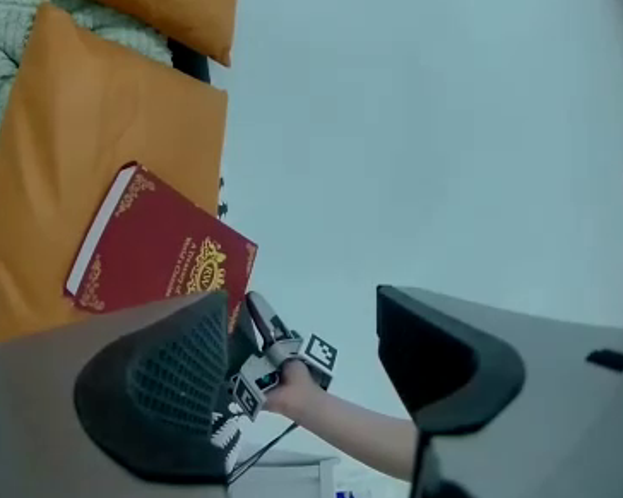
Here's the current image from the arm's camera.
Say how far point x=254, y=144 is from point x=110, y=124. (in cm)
About 36.2 centimetres
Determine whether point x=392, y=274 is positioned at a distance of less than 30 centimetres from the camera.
No
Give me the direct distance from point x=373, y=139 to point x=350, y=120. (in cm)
About 7.8 centimetres
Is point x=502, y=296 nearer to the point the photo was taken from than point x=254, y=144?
No
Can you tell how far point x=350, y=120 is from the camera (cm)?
About 58.1 centimetres
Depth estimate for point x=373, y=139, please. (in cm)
About 60.0 centimetres
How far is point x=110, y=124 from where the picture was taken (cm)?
About 27.2 centimetres
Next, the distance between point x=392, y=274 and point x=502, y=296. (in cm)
About 40.8 centimetres
